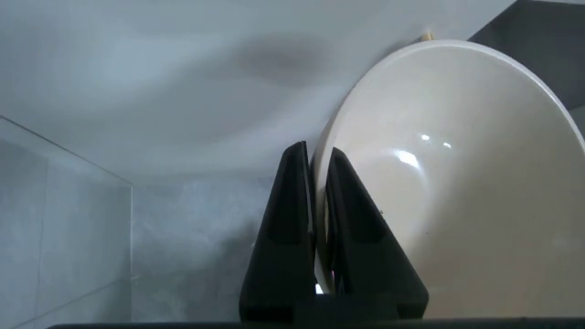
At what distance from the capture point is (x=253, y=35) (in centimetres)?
17.2

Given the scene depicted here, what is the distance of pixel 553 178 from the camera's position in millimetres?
139

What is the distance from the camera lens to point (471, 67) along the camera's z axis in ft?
0.438

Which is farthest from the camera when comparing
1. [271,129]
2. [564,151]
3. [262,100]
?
[271,129]

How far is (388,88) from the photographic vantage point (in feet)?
0.448

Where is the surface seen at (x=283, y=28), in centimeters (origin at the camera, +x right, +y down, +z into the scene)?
(-0.4, -7.9, 17.1)

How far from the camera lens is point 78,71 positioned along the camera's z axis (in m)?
0.188

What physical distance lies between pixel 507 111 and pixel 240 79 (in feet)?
0.563

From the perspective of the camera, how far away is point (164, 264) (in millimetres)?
779

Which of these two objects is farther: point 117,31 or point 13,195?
point 13,195

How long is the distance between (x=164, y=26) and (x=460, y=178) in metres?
0.181

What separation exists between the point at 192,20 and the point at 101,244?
0.605 m

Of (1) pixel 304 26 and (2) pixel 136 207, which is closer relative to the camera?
(1) pixel 304 26

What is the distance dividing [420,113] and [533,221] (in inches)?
3.04

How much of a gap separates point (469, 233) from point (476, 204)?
0.055 ft

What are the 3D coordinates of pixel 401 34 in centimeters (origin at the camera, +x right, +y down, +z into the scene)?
(7.4, -8.9, 19.8)

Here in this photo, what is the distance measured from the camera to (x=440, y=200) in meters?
0.169

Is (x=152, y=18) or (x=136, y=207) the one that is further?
(x=136, y=207)

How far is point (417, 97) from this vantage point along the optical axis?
14.7cm

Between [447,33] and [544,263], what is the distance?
15.6 cm

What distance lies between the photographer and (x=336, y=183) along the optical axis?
9.7 cm

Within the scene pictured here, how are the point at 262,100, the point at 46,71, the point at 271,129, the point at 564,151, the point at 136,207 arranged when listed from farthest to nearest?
the point at 136,207 > the point at 271,129 > the point at 262,100 > the point at 46,71 > the point at 564,151

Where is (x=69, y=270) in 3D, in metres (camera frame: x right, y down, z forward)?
(-0.360, 0.168, 0.474)
